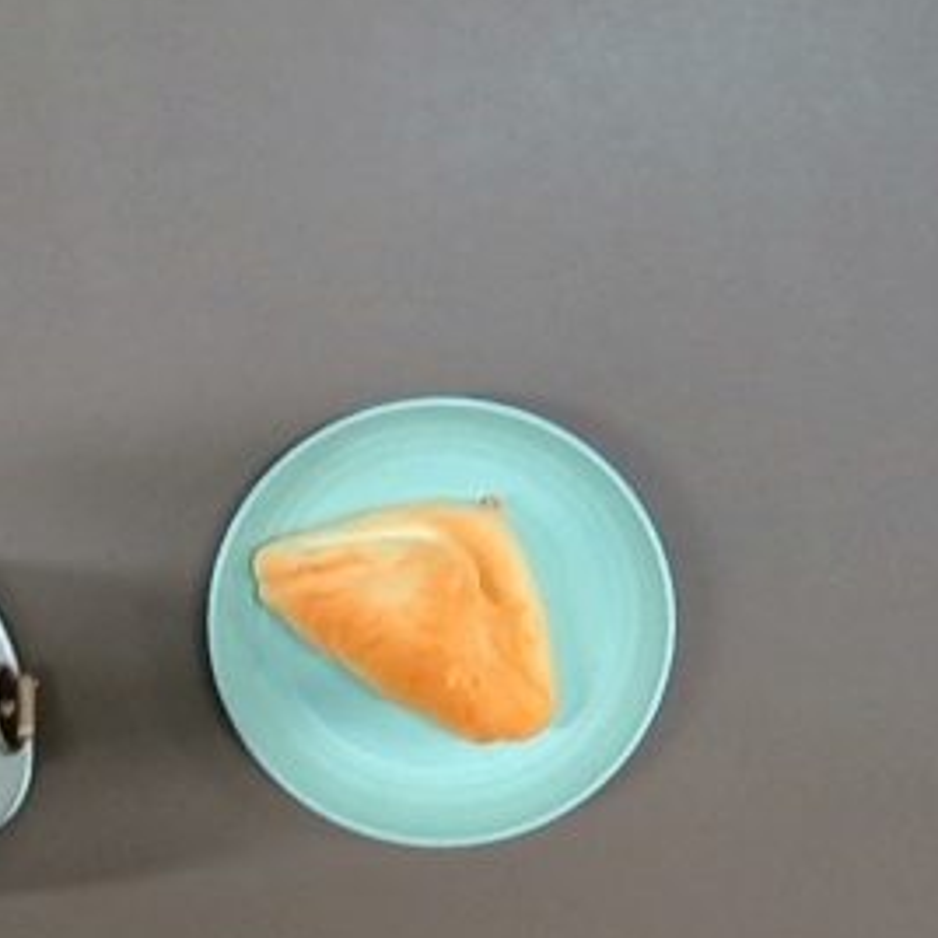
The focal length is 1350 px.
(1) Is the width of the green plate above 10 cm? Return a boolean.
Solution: True
